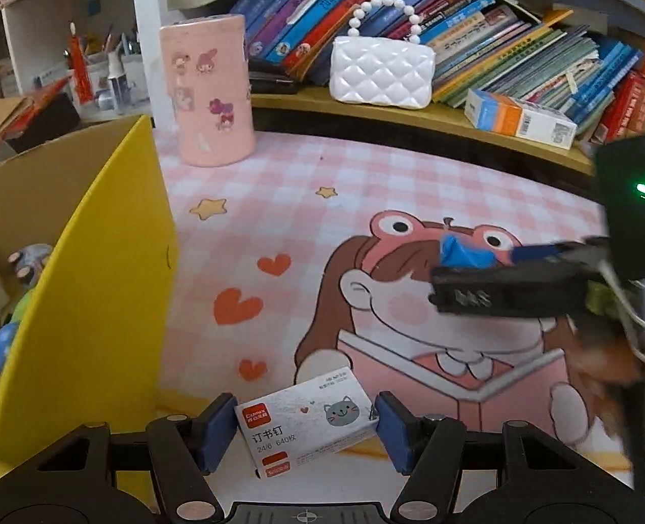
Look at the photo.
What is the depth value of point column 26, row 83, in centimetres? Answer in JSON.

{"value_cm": 54.2}

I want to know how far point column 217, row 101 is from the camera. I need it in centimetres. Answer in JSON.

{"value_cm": 34.7}

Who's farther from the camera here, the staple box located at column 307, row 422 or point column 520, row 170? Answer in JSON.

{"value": "point column 520, row 170"}

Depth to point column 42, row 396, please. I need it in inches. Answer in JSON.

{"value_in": 3.4}

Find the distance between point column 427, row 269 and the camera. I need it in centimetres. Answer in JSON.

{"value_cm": 28.3}

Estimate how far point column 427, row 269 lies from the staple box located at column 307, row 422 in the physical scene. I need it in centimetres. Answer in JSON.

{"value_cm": 18.4}

